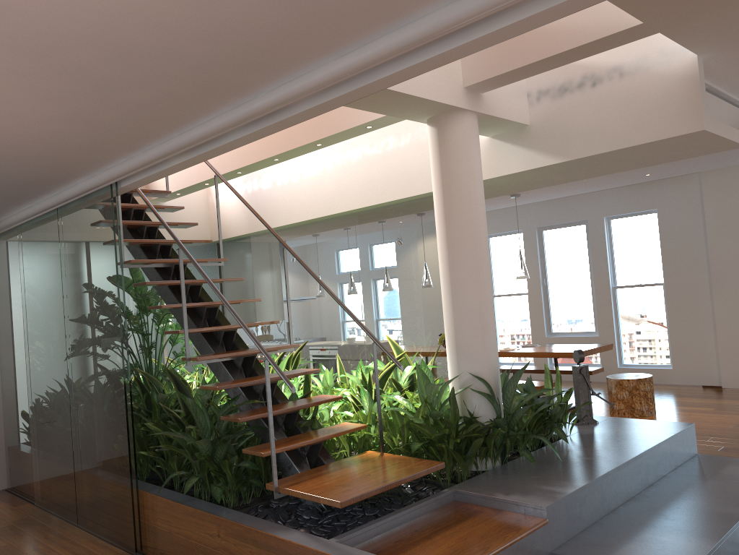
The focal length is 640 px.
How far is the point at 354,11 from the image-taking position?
200 cm

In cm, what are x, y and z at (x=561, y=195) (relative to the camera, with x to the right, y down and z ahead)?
(236, -101, 787)

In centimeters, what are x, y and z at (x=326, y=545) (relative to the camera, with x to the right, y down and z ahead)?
(-19, 119, 285)

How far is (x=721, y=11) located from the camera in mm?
3131

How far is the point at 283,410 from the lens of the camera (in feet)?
12.2

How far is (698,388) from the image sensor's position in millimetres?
8022

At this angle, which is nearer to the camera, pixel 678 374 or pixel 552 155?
pixel 552 155

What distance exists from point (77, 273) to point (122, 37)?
2737 mm

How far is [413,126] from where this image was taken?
17.3 ft

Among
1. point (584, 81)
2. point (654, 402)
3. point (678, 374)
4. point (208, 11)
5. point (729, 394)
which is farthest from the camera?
point (678, 374)

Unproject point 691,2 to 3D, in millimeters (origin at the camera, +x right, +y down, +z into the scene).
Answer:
(1504, -1284, 2994)

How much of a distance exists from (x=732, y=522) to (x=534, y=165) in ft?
8.12

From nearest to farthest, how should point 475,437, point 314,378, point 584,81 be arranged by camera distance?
1. point 475,437
2. point 584,81
3. point 314,378

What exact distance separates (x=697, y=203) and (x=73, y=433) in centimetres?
755

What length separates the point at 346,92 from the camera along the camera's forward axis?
8.34 ft

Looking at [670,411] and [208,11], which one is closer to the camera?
[208,11]

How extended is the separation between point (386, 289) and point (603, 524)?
2.85 meters

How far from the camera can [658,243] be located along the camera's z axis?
8.64 meters

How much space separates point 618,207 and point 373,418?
6006 millimetres

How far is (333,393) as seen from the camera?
500cm

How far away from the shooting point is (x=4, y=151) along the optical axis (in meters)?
3.26

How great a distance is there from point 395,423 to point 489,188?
7.20ft

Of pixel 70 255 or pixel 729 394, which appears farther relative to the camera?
pixel 729 394
